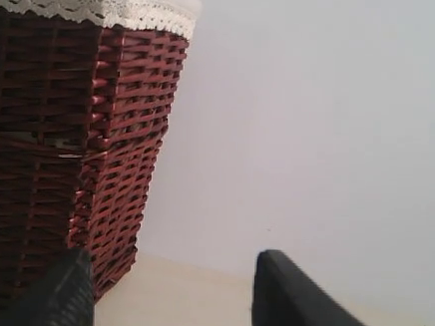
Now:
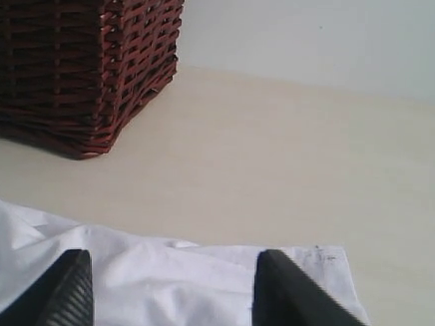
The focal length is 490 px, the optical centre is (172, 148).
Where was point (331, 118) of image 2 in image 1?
hidden
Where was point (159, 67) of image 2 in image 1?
[118, 258]
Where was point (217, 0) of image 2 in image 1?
[177, 198]
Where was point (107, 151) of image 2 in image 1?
out of view
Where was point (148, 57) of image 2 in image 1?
[109, 250]
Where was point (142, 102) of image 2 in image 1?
[99, 293]
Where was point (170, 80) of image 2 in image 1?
[128, 270]
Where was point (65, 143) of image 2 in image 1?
out of view
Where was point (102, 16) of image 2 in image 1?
[71, 220]
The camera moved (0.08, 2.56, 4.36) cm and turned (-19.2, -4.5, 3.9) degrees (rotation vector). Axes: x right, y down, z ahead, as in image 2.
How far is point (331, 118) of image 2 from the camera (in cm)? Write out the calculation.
Same point in image 1: hidden, so can't triangulate
Depth ≈ 58.9 cm
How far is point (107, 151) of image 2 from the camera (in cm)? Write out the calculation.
Same point in image 1: out of view, so can't triangulate
Depth ≈ 46.9 cm
